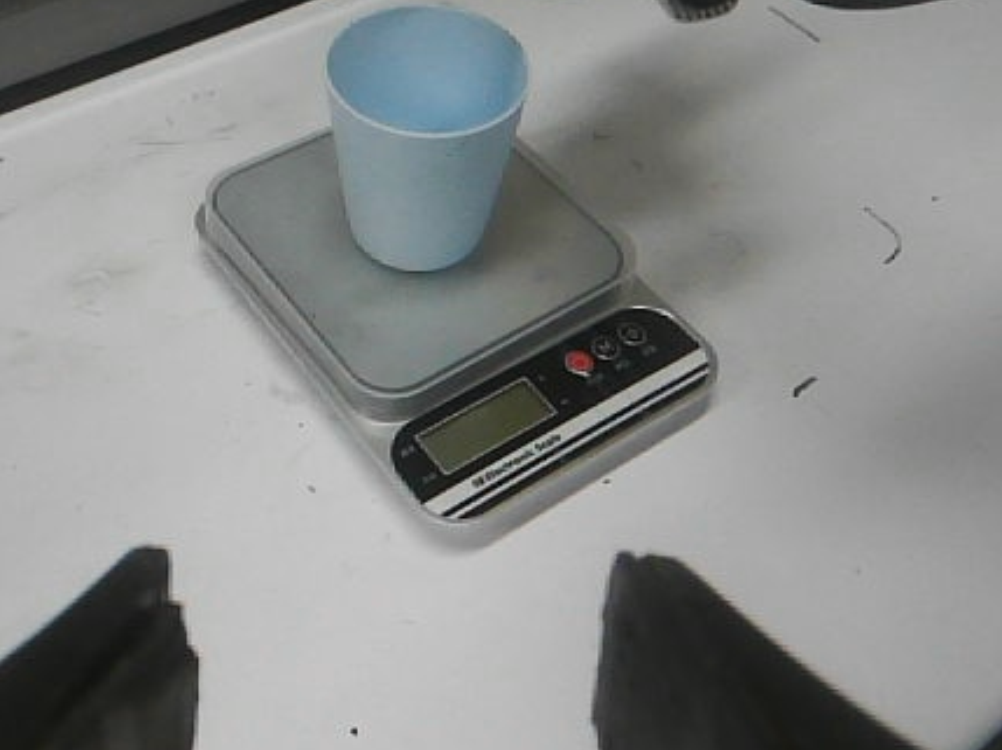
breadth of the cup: 6.5 centimetres
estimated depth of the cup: 45.4 centimetres
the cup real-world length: 10.0 centimetres
